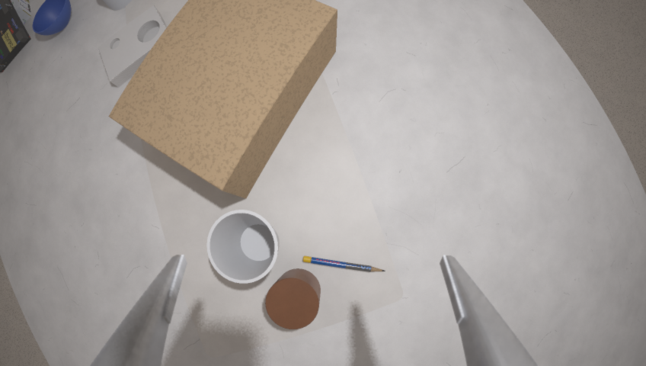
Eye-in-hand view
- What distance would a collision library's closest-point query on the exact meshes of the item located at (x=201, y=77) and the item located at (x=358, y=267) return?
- 9 cm
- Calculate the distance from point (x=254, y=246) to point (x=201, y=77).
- 19 cm
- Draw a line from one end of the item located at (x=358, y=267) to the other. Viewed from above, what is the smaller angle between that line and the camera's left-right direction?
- 9°
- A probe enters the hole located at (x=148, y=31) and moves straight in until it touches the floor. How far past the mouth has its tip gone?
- 2 cm
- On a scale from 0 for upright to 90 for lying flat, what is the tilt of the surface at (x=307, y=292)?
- 90°
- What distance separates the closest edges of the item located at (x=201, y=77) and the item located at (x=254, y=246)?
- 2 cm
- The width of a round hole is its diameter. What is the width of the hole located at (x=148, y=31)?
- 4 cm
